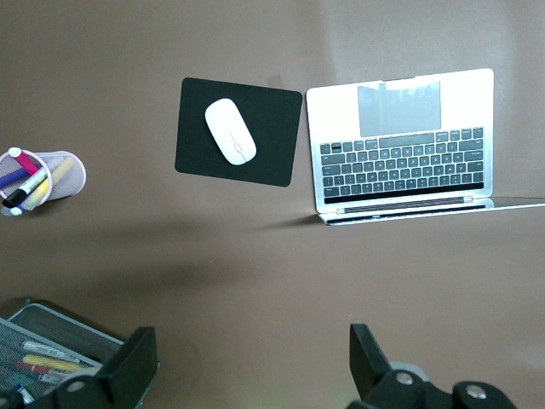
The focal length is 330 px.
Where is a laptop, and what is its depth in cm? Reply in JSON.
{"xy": [402, 146], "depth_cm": 55.5}
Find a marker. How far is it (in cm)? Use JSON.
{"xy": [15, 152], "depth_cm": 47.4}
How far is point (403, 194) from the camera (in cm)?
56.8
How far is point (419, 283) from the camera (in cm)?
59.9
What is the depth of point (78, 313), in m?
0.638
